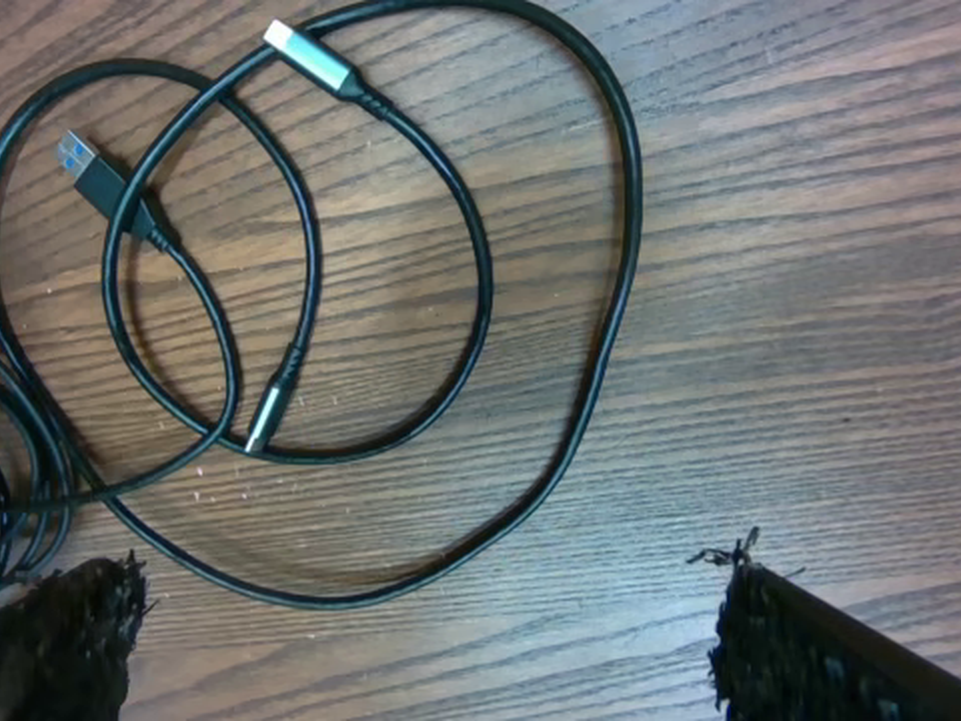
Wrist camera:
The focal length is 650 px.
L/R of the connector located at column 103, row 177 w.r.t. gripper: Left.
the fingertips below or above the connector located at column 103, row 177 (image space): Below.
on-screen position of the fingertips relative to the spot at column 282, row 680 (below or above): Above.
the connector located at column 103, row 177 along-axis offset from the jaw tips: 0.153m.
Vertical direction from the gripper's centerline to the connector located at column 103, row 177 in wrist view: Up.
